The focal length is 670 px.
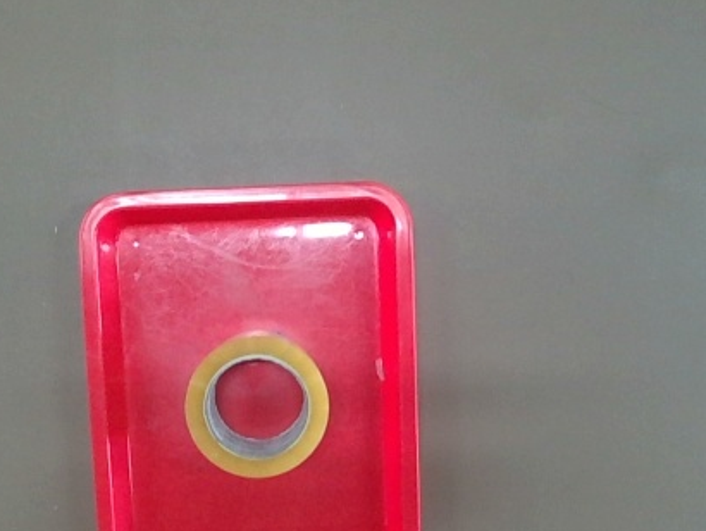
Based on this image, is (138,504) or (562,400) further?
(562,400)

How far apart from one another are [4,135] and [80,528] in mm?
343

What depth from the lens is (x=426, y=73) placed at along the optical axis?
578 millimetres

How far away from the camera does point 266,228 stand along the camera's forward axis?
1.839 ft

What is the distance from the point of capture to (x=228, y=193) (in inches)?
21.28

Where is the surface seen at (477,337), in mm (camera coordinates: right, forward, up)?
(105, 578, -62)

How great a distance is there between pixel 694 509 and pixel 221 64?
55.8 cm

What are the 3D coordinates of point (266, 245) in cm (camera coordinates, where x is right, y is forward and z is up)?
(-7.4, 56.0, 1.6)

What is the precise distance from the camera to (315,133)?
1.863 feet

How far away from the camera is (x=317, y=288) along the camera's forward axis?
22.23 inches

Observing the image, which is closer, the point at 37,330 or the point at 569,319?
the point at 37,330

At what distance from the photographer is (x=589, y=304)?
58.9cm

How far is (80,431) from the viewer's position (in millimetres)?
543

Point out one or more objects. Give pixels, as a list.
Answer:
- ring (255, 404)

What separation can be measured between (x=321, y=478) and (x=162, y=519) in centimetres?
14.2

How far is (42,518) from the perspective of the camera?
538 mm

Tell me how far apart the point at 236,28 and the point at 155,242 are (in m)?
0.189
